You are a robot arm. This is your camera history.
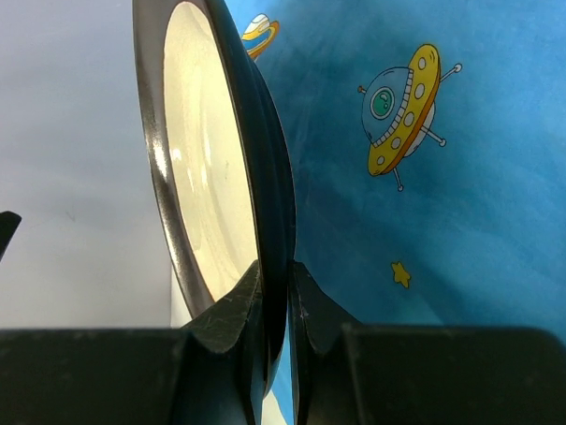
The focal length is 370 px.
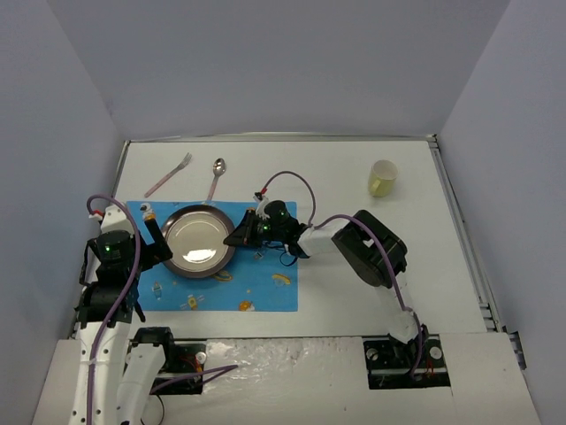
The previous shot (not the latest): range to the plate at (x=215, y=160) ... 0.210 m
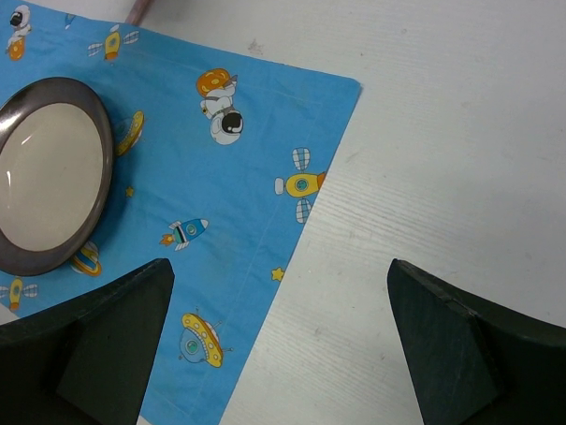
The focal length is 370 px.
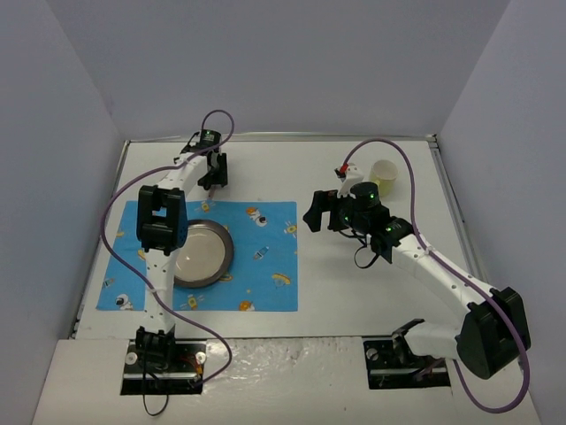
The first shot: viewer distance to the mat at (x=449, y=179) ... 0.132 m
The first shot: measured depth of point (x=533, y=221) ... 0.108 m
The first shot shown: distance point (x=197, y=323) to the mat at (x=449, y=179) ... 0.101 m
